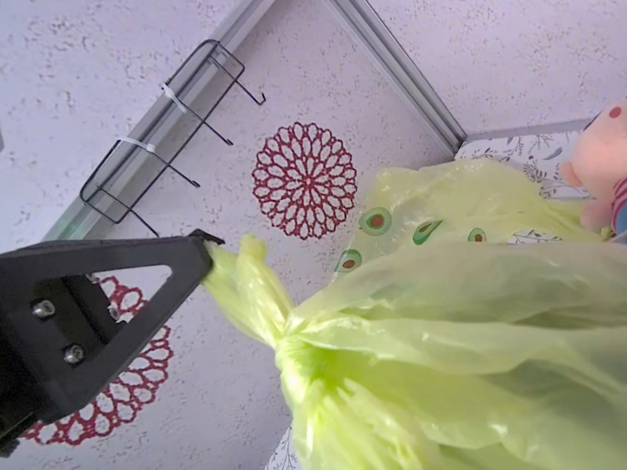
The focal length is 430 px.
For this image, is the camera closer to pixel (x=315, y=50) or not, when compared with pixel (x=4, y=200)? Answer yes or no.
Answer: no
From where the camera stands, is pixel (x=347, y=100) or pixel (x=168, y=158) closer?
Answer: pixel (x=168, y=158)
Next, the distance between pixel (x=347, y=100) and pixel (x=19, y=106). In centimetres, please. Roughly is fine. Digits only.
Answer: 41
Does the gap between the lens and pixel (x=274, y=29) exceed 30cm? Answer yes or no.
Answer: yes
For this image, is pixel (x=103, y=221) less than 80cm away from the camera? Answer yes or no.
Answer: yes
What distance is pixel (x=19, y=106) from the camera at (centimetres)? Roughly is fine. Digits only.
Answer: 60
